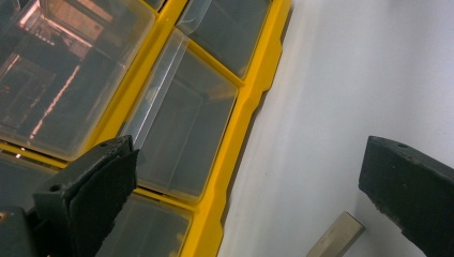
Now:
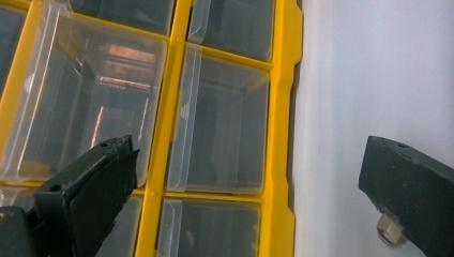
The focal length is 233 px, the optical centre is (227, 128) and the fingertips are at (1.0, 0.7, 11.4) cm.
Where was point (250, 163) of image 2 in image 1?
[191, 168]
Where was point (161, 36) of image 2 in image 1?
[150, 9]
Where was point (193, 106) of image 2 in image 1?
[162, 93]
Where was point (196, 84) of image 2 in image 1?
[173, 71]
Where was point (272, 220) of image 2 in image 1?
[203, 232]
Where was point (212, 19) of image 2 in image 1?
[205, 18]
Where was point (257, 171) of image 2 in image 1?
[199, 180]
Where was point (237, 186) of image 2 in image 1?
[169, 188]
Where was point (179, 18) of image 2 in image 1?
[175, 1]
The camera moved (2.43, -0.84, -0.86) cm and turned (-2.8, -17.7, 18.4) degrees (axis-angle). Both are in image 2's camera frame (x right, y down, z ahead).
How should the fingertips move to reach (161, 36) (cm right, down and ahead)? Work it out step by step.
In image 1: (150, 9)
Lens distortion: small
With the camera's turn undone = (150, 9) rotated by (2.8, 17.7, -18.4) degrees = (190, 22)
Shift in x = 190 - 161 = 29 px
Pixels from centre = 190 - 227 = -37 px
Depth = (focal length · move right - pixels from centre · move ahead) / shift = (233 · 2.43 - (-37) · (-0.86)) / 29 = (566.19 - 31.82) / 29 = 534.37 / 29 = 18.4 cm
Right of the camera = (x - centre x) · depth / focal length = (161 - 227) · 18.4 / 233 = -5.2 cm
Down from the camera = (y - centre y) · depth / focal length = (36 - 128) · 18.4 / 233 = -7.3 cm
Offset = (right, down, depth) - fingertips = (-5.2, -7.3, 18.4) - (1.0, 0.7, 11.4) = (-6.2, -8.0, 7.0) cm
Would closing now pinch that exact spot? no
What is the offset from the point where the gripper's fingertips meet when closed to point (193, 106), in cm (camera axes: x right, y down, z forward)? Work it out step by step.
In image 1: (162, 93)
Lens distortion: small
With the camera's turn undone = (162, 93) rotated by (2.8, 17.7, -18.4) degrees = (225, 93)
Shift in x = 225 - 193 = 32 px
Pixels from centre = 225 - 227 = -2 px
Depth = (focal length · move right - pixels from centre · move ahead) / shift = (233 · 2.43 - (-2) · (-0.86)) / 32 = (566.19 - 1.72) / 32 = 564.47 / 32 = 17.6 cm
Right of the camera = (x - centre x) · depth / focal length = (193 - 227) · 17.6 / 233 = -2.6 cm
Down from the camera = (y - centre y) · depth / focal length = (106 - 128) · 17.6 / 233 = -1.7 cm
Offset = (right, down, depth) - fingertips = (-2.6, -1.7, 17.6) - (1.0, 0.7, 11.4) = (-3.6, -2.4, 6.2) cm
Would closing now pinch that exact spot? no
